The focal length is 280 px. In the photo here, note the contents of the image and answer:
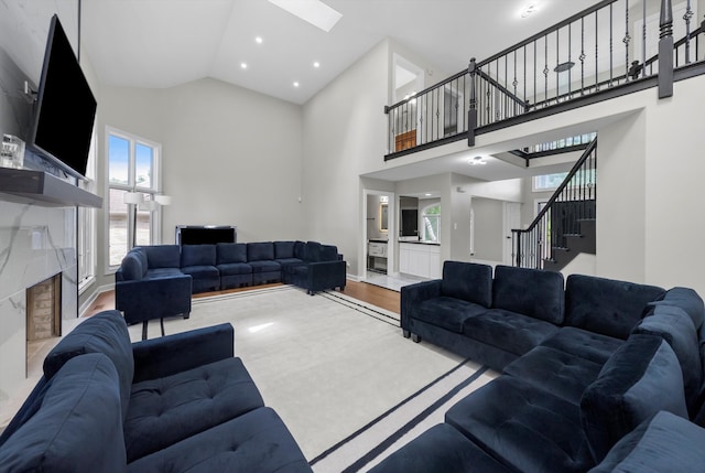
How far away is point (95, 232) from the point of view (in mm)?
4871

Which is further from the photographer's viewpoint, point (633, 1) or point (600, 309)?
point (633, 1)

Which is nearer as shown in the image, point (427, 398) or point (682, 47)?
point (427, 398)

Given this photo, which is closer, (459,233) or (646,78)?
(646,78)

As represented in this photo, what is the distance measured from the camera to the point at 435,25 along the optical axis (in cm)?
538

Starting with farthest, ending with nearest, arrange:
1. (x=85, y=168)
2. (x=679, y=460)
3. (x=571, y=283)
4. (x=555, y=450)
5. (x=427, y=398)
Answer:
(x=85, y=168) → (x=571, y=283) → (x=427, y=398) → (x=555, y=450) → (x=679, y=460)

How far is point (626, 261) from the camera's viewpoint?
10.1 ft

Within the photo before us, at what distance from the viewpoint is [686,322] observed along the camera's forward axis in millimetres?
1369

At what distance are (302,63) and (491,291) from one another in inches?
257

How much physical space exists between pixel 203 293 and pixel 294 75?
18.6ft

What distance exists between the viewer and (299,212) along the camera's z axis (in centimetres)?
859

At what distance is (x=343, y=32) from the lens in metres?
5.60

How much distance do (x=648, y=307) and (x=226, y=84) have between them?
8.67 meters

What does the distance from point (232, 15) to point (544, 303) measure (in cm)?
665

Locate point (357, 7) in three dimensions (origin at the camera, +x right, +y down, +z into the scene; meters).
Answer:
(0.09, -4.06, 4.93)

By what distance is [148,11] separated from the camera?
12.9 ft

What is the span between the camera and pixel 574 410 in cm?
129

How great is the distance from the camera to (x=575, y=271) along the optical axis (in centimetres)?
393

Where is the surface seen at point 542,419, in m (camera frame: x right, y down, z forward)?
(0.84, 0.81, 1.23)

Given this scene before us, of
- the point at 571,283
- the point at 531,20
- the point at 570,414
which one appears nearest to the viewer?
the point at 570,414

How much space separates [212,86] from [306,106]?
259 cm

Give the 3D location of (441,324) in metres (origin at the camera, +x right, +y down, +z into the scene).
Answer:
(0.88, 0.88, 2.77)

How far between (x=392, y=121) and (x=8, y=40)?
516cm
